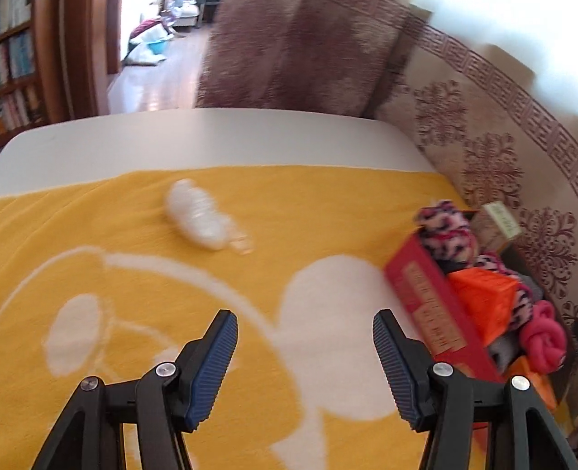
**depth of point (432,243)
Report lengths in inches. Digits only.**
9.1

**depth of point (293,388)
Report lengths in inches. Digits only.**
7.2

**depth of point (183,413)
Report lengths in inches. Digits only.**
2.4

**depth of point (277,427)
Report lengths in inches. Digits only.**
6.4

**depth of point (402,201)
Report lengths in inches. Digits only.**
14.0

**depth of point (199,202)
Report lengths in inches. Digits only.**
9.2

